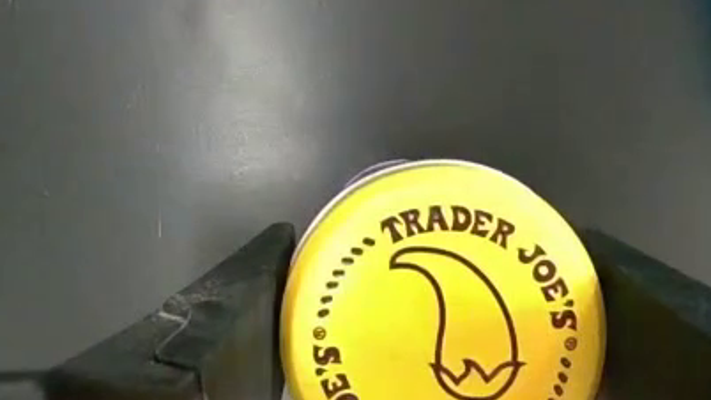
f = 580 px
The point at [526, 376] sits 8 centimeters from the camera.
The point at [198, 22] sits 19 centimeters from the camera.
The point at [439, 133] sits 19 centimeters from the camera.
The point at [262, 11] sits 19 centimeters from the camera.
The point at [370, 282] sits 8 centimeters from the camera.
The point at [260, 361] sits 8 centimeters from the camera.
